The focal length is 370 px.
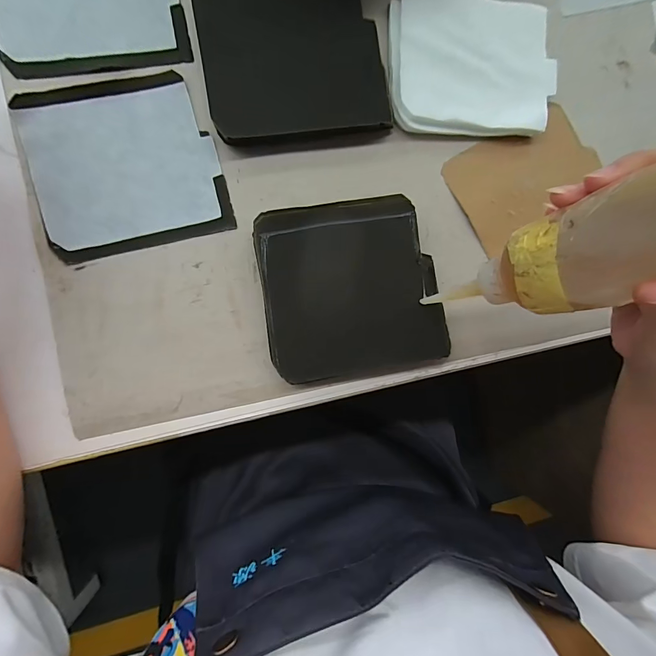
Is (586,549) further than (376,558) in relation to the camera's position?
Yes

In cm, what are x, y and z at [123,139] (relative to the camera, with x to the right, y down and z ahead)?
(-15.7, -14.6, 29.4)

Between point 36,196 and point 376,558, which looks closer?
point 376,558

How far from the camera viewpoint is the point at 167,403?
0.955 feet

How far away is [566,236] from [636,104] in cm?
25.9

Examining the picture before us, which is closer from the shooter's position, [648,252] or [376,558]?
[648,252]

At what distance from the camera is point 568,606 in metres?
0.22

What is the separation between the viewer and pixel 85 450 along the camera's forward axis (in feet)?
0.94

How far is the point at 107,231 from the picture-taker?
0.955ft

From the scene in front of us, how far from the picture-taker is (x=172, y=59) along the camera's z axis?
29.4 cm

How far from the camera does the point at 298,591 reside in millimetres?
225

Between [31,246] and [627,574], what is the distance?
0.50 m

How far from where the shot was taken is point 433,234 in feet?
1.02

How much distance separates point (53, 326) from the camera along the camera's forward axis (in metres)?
0.29

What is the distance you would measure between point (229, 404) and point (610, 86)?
42.9 centimetres

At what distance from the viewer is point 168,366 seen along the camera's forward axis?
0.957ft

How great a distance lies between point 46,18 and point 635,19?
48.9 cm

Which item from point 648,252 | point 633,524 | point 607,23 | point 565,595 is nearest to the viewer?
point 648,252

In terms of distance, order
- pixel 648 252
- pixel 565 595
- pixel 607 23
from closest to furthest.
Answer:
pixel 648 252 → pixel 565 595 → pixel 607 23

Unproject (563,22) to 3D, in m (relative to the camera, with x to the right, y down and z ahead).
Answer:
(0.204, -0.264, 0.315)

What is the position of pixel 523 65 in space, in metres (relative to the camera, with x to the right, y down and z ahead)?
(0.165, -0.222, 0.309)

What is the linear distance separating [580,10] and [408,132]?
194 millimetres

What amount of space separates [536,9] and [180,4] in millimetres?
291
